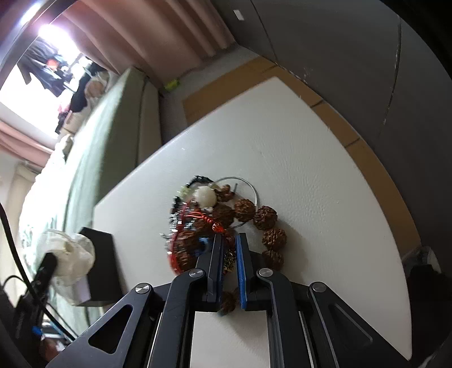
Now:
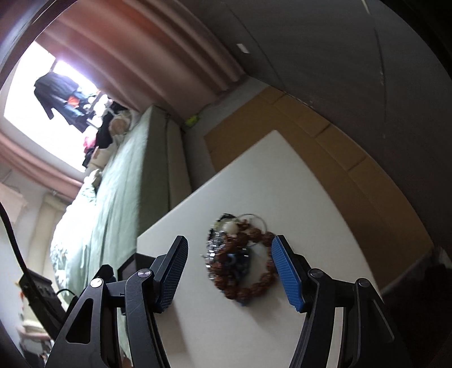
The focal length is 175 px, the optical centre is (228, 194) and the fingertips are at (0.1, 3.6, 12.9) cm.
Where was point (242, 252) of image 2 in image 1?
[221, 235]
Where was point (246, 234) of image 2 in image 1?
[230, 208]
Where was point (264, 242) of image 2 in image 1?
[255, 222]
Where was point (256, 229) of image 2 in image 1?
[244, 200]
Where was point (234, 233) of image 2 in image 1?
[210, 204]
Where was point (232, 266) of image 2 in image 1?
[205, 256]
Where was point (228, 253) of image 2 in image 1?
[200, 237]
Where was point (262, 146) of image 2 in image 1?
[253, 95]
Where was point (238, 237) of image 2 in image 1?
[215, 211]
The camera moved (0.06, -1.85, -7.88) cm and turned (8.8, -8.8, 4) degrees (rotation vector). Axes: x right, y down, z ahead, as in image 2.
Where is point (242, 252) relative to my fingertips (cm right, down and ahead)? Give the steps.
Match in image 1: (221, 235)
Lens distortion: too large to triangulate
Depth: about 21.2 cm
Right of the camera: about 1.8 cm
Down from the camera: about 7.2 cm
From the fingertips = (right, down, depth) - fingertips = (1.8, 7.2, 21.2) - (0.1, 3.6, 12.9) = (1.7, 3.6, 8.3) cm
If I closed now, would that point be between the fingertips? no
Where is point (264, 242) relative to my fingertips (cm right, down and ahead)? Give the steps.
Match in image 1: (255, 222)
Lens distortion: small
Corrected for the turn = (255, 222) rotated by (-8.8, 8.8, -4) degrees = (288, 249)
Shift in x = 288 - 264 = 24 px
Pixels from centre = 288 - 228 = 60 px
Depth = (focal length * move right - pixels from centre * move ahead) / shift = (175 * 0.06 - 60 * (-7.88)) / 24 = (10.5 - (-472.8)) / 24 = 483.3 / 24 = 20.1 cm
Right of the camera: about 4.3 cm
Down from the camera: about 5.7 cm
From the fingertips = (right, down, depth) - fingertips = (4.3, 5.7, 20.1) - (0.1, 3.6, 12.9) = (4.2, 2.1, 7.2) cm
If I closed now, would that point be between the fingertips? no
